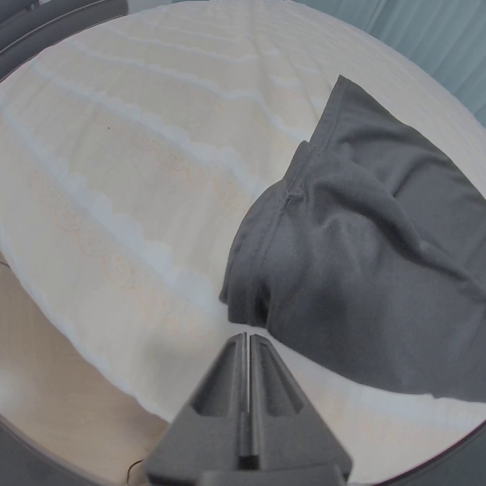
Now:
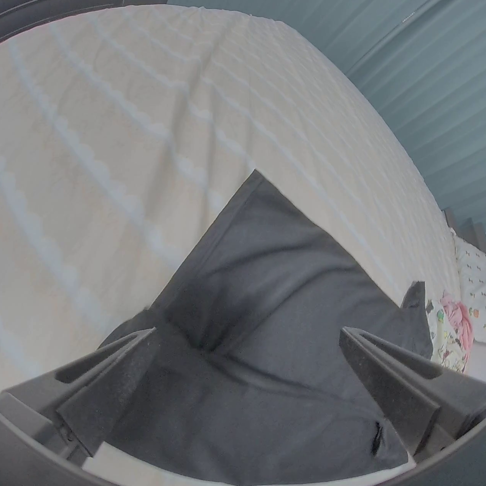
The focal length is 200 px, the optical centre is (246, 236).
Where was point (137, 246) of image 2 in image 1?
[266, 125]
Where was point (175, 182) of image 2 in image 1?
[277, 88]
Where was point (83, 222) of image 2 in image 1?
[207, 113]
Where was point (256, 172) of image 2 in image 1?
[341, 76]
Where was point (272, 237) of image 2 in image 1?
[375, 124]
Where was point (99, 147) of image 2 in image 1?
[199, 73]
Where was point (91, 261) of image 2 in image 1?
[224, 136]
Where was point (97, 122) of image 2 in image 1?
[188, 62]
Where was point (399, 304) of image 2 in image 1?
out of view
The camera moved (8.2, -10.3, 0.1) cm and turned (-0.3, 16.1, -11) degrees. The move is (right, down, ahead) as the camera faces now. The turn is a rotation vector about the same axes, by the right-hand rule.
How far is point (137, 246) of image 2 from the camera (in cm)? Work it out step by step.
In image 1: (266, 125)
Lens distortion: too large to triangulate
Depth: about 15.6 cm
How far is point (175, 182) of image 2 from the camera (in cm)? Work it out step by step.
In image 1: (277, 88)
Lens distortion: too large to triangulate
Depth: about 18.9 cm
